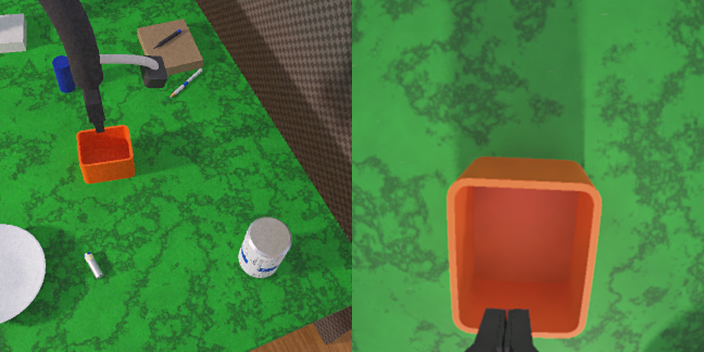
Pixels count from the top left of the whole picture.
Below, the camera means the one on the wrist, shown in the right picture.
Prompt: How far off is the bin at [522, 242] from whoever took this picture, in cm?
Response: 25.7 cm

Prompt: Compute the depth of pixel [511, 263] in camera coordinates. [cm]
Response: 26.1 cm

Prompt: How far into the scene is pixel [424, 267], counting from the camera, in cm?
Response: 26.7 cm

